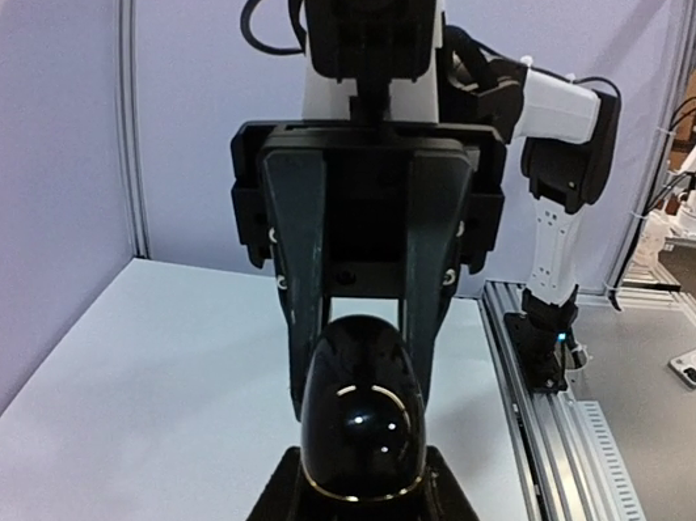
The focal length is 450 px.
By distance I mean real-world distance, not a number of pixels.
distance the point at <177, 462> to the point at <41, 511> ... 7 inches
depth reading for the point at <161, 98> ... 29 inches
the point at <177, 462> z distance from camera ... 19 inches
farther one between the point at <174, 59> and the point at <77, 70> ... the point at <174, 59>
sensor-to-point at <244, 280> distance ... 33 inches
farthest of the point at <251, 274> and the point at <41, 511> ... the point at <251, 274>
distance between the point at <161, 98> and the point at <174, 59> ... 3 inches
